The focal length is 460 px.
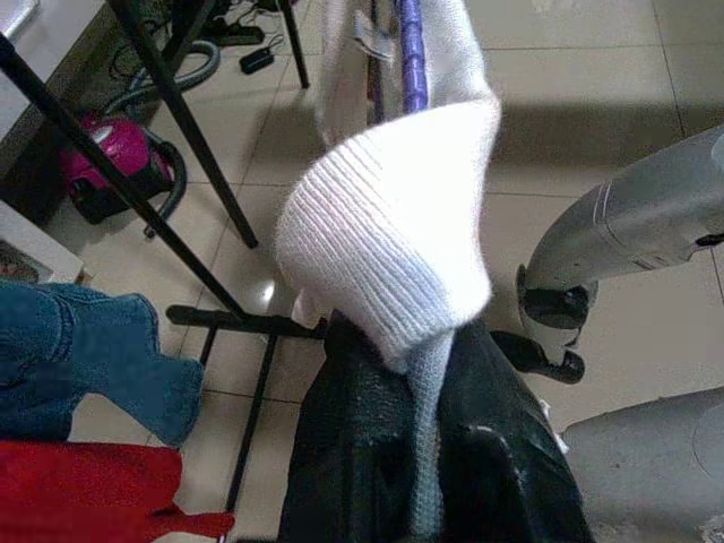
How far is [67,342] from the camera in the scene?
359 millimetres

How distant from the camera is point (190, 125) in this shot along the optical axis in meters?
0.761

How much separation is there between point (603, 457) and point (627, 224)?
209mm

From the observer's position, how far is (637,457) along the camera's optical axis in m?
0.287

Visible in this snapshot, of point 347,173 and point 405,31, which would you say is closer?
point 347,173

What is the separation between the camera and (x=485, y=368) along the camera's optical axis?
0.062 metres

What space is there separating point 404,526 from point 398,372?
0.80 inches

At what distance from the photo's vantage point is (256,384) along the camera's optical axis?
3.082 ft

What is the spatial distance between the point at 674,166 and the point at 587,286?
0.731 feet

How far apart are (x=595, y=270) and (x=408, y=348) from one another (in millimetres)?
486

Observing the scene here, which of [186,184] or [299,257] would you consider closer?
[299,257]

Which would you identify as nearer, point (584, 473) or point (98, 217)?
point (584, 473)

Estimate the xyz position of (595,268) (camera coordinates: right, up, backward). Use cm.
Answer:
(24.3, 1.1, -47.8)

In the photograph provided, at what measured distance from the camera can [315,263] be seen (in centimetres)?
6.6

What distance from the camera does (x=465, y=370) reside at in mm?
62

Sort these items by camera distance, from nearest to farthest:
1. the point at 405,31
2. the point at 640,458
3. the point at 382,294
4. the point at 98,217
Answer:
the point at 382,294
the point at 405,31
the point at 640,458
the point at 98,217

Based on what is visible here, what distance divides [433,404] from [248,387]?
0.932m

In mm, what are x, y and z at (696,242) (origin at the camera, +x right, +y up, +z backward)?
(280, 32, -382)

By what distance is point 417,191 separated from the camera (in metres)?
0.060

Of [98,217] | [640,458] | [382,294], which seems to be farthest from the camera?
[98,217]

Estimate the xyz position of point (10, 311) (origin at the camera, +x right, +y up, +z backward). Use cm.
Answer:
(-25.0, -2.2, -32.1)

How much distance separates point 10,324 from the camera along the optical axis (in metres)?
0.320

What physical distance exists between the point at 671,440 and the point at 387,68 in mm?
287
